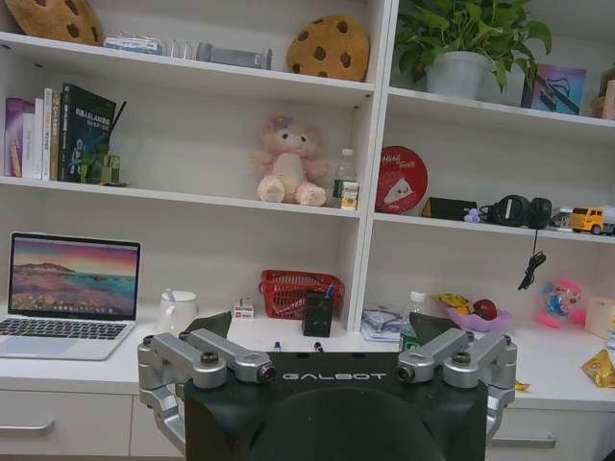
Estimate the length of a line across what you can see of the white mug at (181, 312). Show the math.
Physical size ≈ 8.7 cm
Edge pixels: (160, 310), (196, 314)
Size in pixels = √((196 − 160)² + (314 − 310)²) = 36 px
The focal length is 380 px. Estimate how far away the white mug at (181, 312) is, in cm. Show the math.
Distance = focal length × physical size / size in pixels = 380 × 8.7 / 36 = 91.8 cm
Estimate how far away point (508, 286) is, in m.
1.39
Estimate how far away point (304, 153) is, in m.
1.16
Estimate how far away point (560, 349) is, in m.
1.11
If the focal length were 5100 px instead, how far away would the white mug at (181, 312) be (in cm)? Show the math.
Distance = focal length × physical size / size in pixels = 5100 × 8.7 / 36 = 1232.5 cm
